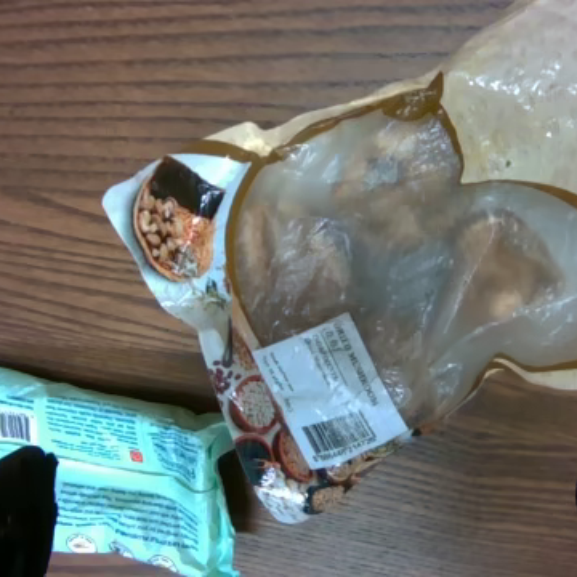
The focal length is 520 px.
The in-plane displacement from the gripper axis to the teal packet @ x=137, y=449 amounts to 8 cm to the left and 7 cm down.
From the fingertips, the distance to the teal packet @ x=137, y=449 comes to 14 cm.
